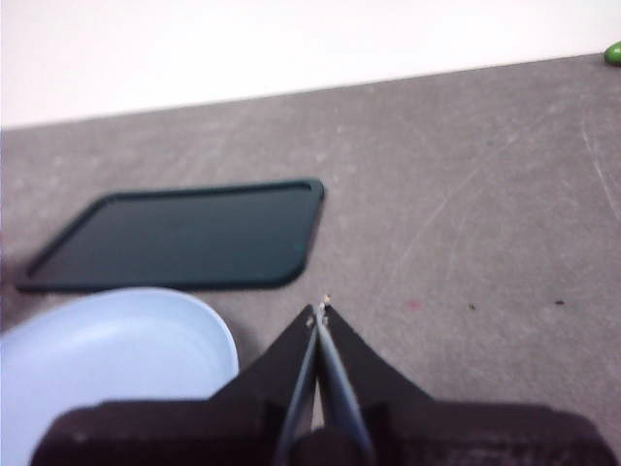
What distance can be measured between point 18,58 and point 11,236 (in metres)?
0.486

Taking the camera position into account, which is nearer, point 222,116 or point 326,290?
point 326,290

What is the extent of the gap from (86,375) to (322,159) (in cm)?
32.9

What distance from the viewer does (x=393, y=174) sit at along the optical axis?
0.460 meters

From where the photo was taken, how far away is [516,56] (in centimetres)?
69.8

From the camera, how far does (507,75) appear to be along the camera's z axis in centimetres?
66.1

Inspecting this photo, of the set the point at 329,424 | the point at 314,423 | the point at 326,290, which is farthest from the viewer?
the point at 326,290

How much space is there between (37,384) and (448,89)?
608 millimetres

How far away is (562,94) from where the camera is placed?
22.18 inches

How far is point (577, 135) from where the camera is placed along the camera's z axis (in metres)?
0.464

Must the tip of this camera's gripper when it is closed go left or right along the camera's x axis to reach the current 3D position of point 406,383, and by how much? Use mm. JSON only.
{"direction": "right", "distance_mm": 17}

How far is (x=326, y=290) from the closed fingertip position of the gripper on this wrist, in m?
0.194

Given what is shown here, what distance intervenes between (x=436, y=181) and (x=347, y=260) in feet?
0.472

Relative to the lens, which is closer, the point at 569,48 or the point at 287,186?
the point at 287,186

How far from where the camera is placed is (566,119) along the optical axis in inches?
19.71

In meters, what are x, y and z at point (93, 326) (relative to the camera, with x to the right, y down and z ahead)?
(-0.169, 0.072, 0.331)

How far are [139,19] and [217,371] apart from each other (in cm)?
67.0

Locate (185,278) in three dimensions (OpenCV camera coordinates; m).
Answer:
(-0.107, 0.038, 0.355)

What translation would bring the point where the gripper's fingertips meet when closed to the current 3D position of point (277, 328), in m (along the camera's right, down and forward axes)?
(-0.029, 0.042, 0.171)

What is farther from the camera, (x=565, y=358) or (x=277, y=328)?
(x=277, y=328)

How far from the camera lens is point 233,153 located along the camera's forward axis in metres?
0.578

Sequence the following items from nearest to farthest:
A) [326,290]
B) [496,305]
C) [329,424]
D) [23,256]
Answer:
[329,424], [496,305], [326,290], [23,256]

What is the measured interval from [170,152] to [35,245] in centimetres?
22.4

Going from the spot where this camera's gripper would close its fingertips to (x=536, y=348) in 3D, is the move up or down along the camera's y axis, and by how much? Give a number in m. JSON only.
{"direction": "down", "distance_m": 0.042}

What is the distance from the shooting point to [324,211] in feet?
1.377

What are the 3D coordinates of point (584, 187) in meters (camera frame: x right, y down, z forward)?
(0.231, -0.038, 0.382)

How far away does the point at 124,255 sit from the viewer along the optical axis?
0.399 meters
